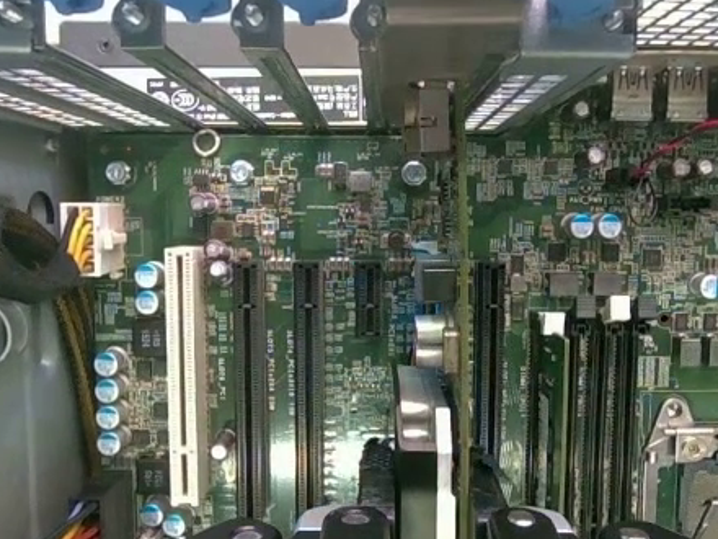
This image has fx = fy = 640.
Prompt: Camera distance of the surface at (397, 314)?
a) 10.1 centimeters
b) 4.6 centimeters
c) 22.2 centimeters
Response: c) 22.2 centimeters

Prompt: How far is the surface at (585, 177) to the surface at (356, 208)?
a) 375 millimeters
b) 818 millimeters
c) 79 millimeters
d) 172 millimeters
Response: c) 79 millimeters

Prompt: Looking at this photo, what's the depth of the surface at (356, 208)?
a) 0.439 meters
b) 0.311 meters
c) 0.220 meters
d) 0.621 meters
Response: c) 0.220 meters

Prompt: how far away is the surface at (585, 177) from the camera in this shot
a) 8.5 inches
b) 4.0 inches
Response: a) 8.5 inches

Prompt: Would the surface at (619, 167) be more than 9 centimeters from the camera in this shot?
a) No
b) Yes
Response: b) Yes

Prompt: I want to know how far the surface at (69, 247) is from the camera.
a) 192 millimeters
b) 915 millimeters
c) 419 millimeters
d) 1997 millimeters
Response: a) 192 millimeters

